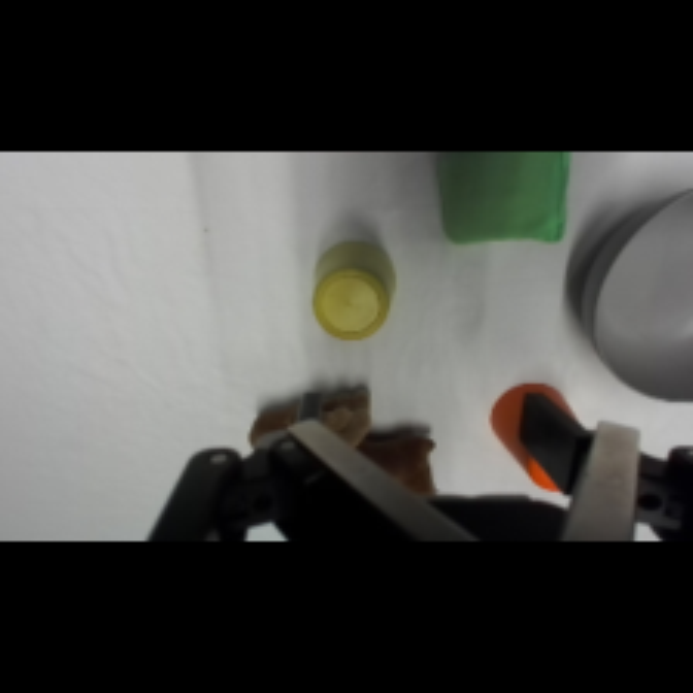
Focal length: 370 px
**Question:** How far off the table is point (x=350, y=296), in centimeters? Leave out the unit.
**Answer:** 8.7

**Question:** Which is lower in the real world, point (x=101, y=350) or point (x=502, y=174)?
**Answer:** point (x=101, y=350)

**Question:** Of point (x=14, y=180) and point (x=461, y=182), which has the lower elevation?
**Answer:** point (x=14, y=180)

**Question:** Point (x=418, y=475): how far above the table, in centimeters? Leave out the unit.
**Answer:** 4.3

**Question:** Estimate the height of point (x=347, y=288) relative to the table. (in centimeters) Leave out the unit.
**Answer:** 8.8

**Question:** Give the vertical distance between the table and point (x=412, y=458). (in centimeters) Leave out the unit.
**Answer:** 3.8

